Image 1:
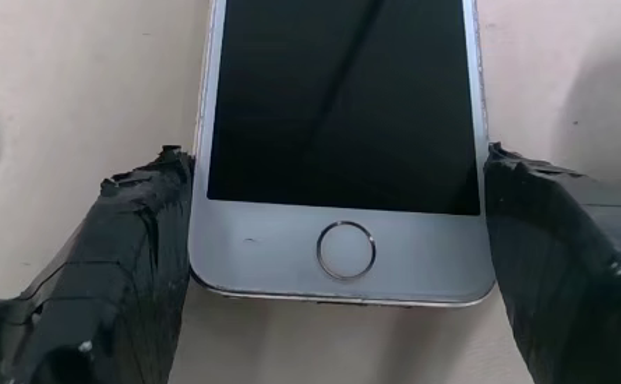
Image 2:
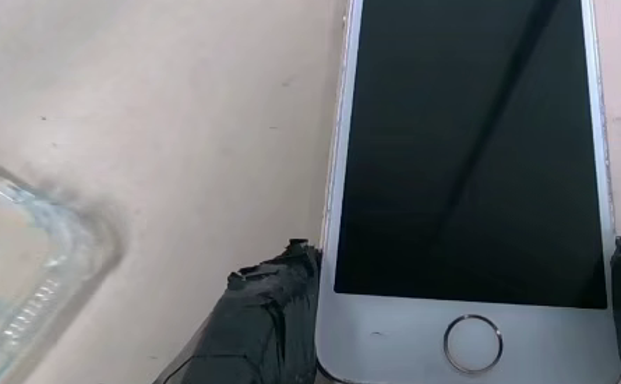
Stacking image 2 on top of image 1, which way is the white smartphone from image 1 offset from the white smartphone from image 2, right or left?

Left

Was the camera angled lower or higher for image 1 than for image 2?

Lower

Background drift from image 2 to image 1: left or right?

Left

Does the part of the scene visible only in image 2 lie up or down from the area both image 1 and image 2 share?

Up

